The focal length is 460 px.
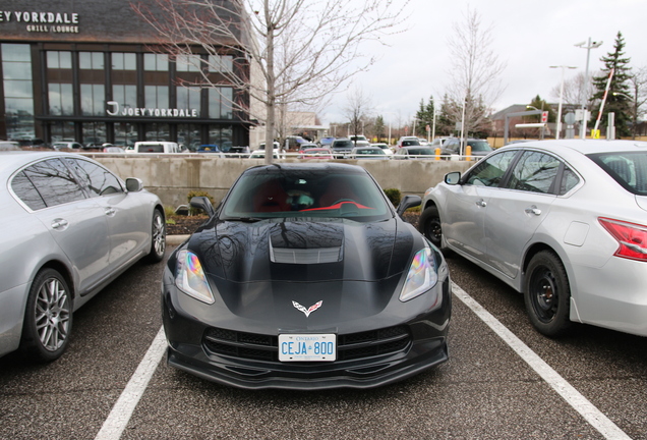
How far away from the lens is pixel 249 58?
9344 millimetres

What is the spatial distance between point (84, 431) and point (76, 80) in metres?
48.4

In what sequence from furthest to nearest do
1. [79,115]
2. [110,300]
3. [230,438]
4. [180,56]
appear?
[79,115] > [180,56] > [110,300] > [230,438]

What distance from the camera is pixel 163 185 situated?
1066 centimetres

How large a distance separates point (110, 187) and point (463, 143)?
2018 centimetres

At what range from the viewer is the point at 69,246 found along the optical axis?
3.55 m

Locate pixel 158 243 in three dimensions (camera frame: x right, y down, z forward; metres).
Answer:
(-2.14, 0.31, 5.95)

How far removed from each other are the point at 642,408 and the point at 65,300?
387 cm

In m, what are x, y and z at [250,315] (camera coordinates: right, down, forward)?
(-0.41, 0.53, 2.58)

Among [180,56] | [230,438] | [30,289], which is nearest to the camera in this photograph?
[230,438]

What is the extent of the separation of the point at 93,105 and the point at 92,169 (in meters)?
44.5

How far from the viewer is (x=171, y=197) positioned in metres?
10.7

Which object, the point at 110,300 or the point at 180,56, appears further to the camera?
the point at 180,56

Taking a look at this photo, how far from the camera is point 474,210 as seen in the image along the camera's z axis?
493 centimetres

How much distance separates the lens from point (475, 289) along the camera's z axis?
16.2 feet

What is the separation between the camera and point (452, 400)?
9.01ft

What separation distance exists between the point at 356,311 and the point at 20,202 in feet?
8.31

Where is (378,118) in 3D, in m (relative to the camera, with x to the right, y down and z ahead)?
(9.31, -16.99, 77.06)

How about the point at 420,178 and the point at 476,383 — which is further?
the point at 420,178

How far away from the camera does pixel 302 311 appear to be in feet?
8.48

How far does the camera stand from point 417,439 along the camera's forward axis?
2381 millimetres

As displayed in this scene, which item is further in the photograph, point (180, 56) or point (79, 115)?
point (79, 115)

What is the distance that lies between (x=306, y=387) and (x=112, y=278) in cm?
274
